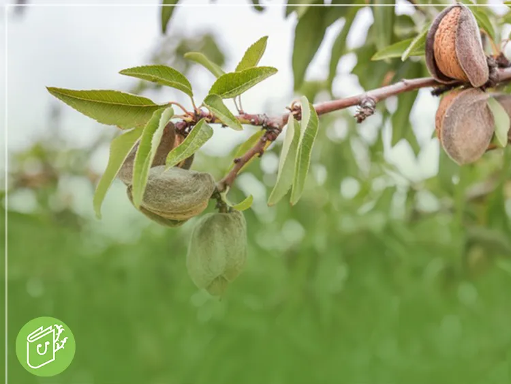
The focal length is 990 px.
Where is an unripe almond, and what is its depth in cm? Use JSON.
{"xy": [176, 193], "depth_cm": 44.2}
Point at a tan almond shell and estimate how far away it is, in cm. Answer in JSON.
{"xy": [456, 48], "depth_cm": 46.5}
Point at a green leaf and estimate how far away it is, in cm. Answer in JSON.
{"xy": [108, 106], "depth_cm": 43.8}
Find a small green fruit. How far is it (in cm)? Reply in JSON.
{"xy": [217, 251], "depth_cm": 46.1}
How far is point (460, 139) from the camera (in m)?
0.481
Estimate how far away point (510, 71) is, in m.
0.504
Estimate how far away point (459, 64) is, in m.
0.470
